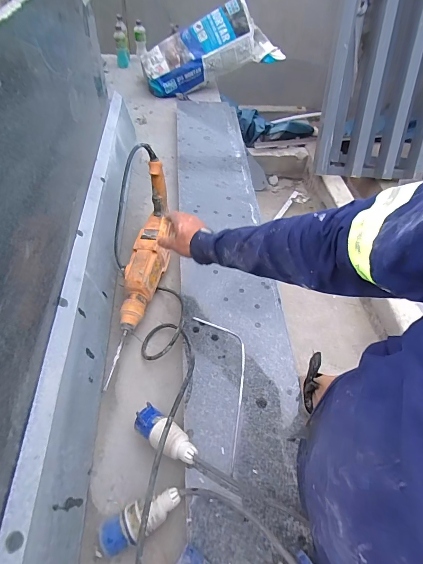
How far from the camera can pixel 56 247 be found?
522 millimetres

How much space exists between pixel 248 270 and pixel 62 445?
1.228 ft

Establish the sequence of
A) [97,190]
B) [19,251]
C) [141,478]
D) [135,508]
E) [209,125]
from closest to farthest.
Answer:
[19,251] → [135,508] → [141,478] → [97,190] → [209,125]

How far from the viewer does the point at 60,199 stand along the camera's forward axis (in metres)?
0.544

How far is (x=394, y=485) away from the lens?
25.6cm

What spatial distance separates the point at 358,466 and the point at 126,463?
1.291 ft

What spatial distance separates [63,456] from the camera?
45.5 cm

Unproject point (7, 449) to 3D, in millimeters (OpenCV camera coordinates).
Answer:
(-242, 198, 376)

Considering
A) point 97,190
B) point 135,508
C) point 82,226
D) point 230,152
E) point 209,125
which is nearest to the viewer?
point 135,508

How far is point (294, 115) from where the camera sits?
7.483 ft

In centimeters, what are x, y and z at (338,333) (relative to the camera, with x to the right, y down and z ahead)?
(59.5, 23.8, 149.1)

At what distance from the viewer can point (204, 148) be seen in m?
1.056

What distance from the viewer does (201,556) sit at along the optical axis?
0.425 m

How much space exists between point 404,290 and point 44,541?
50.2 cm

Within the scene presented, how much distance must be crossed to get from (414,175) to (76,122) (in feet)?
6.379

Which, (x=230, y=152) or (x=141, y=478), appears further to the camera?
(x=230, y=152)

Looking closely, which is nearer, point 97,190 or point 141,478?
point 141,478

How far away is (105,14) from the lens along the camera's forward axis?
143.7cm

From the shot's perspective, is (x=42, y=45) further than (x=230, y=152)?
No

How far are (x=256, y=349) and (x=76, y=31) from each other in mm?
764

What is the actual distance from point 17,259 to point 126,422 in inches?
13.60

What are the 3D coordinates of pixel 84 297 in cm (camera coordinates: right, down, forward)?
(-23.9, 2.8, 58.3)

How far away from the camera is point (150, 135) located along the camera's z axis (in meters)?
1.155
